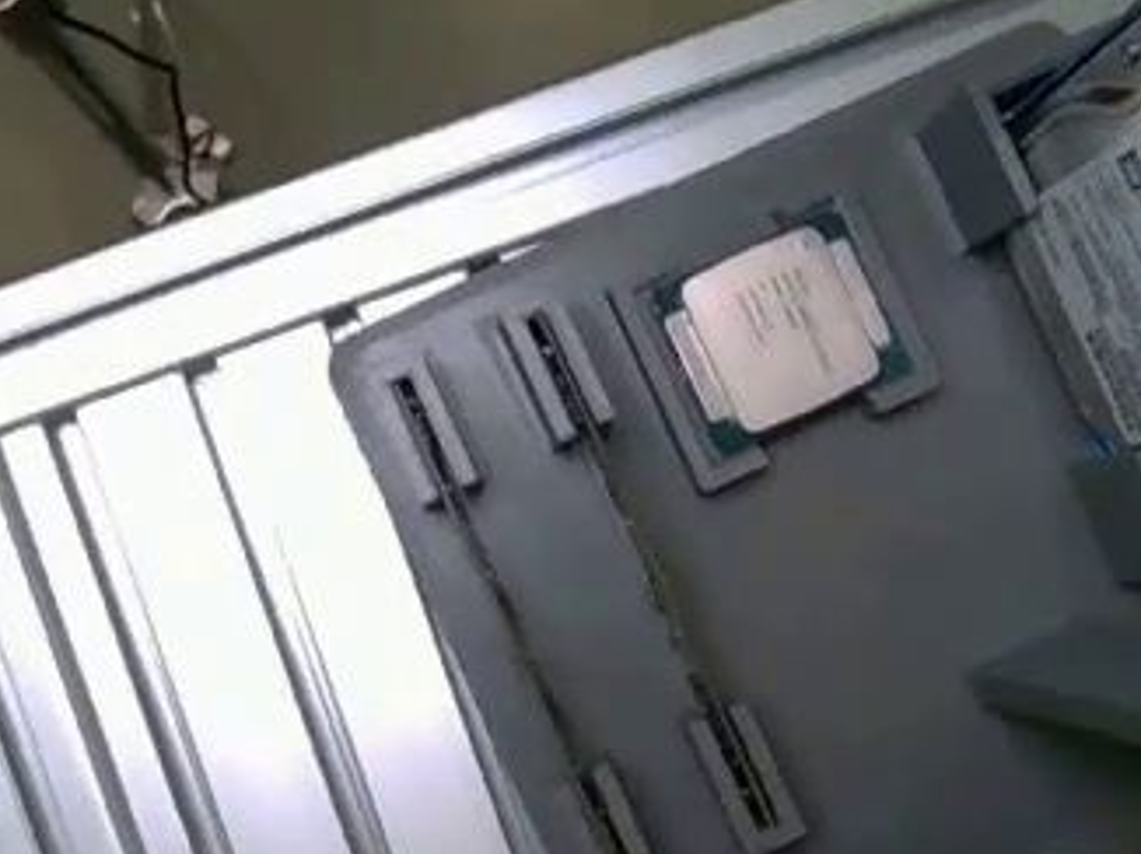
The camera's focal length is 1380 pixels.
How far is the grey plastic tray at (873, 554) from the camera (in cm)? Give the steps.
Real span ~ 16.6 cm
Edge pixels: (481, 709), (1086, 443)
Apparent span = sqrt((1086 - 481)**2 + (709 - 443)**2) = 661 px
Distance from the camera = focal length * real span / apparent span = 1380 * 16.6 / 661 = 34.7 cm
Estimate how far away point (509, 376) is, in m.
0.35
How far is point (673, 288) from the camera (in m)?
0.34
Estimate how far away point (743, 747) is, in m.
0.33
